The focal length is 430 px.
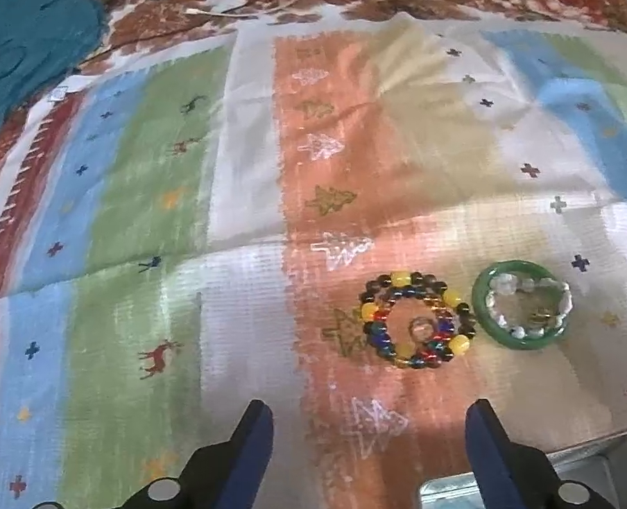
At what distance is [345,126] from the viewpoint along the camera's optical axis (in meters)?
0.423

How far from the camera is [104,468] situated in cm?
23.6

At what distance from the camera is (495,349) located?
0.268m

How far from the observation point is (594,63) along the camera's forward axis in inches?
20.00

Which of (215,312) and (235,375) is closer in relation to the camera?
(235,375)

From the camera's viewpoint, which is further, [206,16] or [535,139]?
[206,16]

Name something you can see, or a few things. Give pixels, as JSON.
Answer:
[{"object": "white bead bracelet", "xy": [534, 304]}]

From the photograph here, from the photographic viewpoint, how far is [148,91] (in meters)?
0.523

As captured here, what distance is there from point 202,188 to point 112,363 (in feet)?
0.578

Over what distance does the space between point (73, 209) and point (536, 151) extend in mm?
476

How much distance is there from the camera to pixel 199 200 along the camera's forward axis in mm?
374

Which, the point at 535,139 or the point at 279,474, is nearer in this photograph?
the point at 279,474

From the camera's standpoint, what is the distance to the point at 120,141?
458 mm

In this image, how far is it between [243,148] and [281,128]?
4.5cm

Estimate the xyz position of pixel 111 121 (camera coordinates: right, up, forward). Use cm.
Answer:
(-26.5, 17.7, 49.2)

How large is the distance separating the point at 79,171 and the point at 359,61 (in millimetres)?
362

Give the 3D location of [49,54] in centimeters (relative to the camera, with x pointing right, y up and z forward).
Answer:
(-49.2, 37.7, 61.1)

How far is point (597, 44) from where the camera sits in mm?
555
